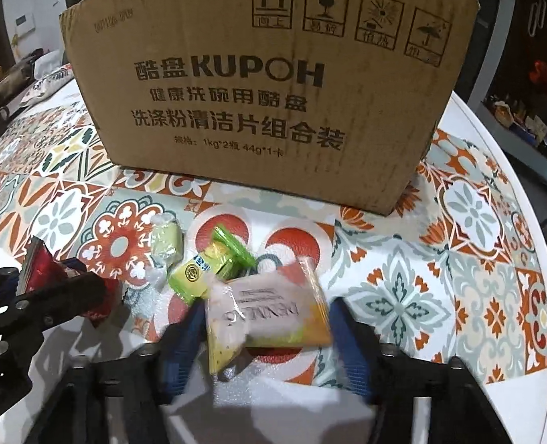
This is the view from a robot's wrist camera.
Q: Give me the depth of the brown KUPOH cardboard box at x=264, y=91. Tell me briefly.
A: I'd say 4.2 in.
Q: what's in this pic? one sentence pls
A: A black gripper is reaching toward some small wrapped items on a floral tile-patterned surface, with a cardboard box standing behind them.
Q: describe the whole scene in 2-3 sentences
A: A brown cardboard box printed with KUPOH and Chinese text stands on a surface covered in a colourful floral tile pattern. In front of it are a few small wrapped items, including a green one and a shiny pinkish-gold one between black gripper fingers. Another black gripper holding something in a red wrapper comes in from the left edge.
